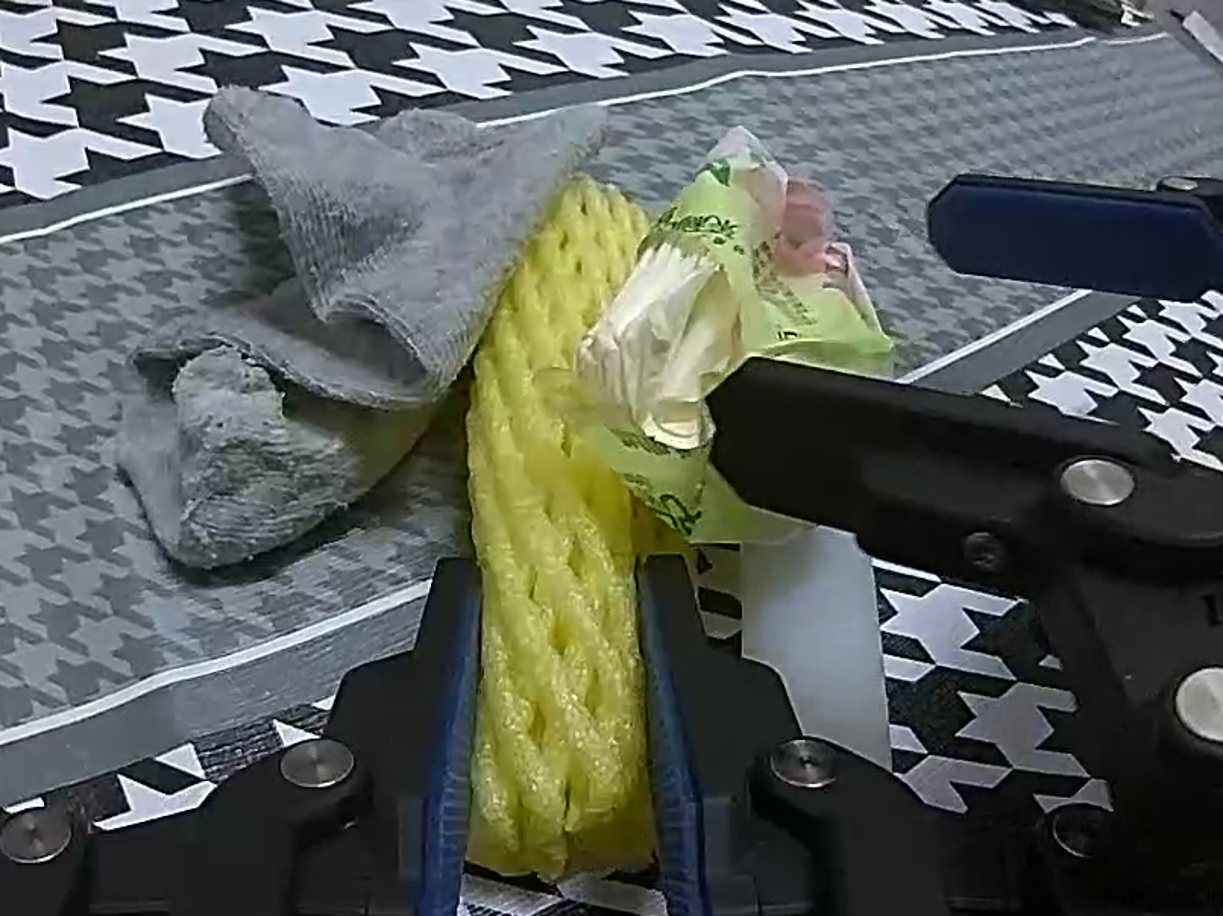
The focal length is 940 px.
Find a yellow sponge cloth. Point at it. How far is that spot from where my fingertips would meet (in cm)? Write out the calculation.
Where the fingertips would meet: at (554, 587), depth ~ 13.1 cm
Yellow sponge cloth: at (562, 771), depth ~ 9.6 cm
Forward = object depth - fingertip depth = 9.6 - 13.1 = -3.5 cm
Right of the fingertips ~ 0.1 cm
Down from the fingertips ~ 1.2 cm
Straight-line distance = sqrt(forward**2 + right**2 + down**2) = sqrt((-3.5)**2 + 0.1**2 + 1.2**2) = 3.7 cm
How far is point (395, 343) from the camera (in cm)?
13.0
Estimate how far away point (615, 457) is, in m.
0.120
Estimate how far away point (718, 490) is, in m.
0.118
